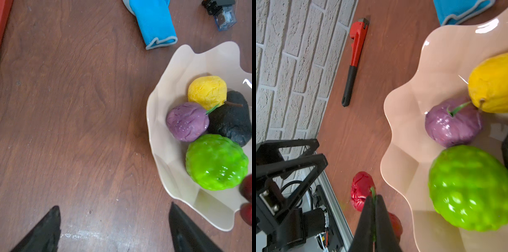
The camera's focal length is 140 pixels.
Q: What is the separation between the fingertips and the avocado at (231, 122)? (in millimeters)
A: 233mm
